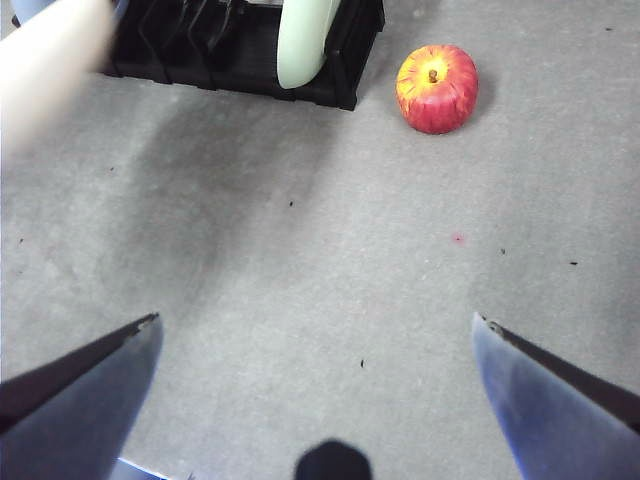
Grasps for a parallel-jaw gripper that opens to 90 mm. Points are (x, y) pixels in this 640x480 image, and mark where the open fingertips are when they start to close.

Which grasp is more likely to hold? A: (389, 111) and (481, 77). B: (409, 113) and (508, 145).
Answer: A

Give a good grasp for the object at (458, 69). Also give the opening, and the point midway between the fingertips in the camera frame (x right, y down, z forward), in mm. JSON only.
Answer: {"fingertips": [[385, 99], [488, 92]], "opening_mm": 89, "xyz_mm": [96, -128, 404]}

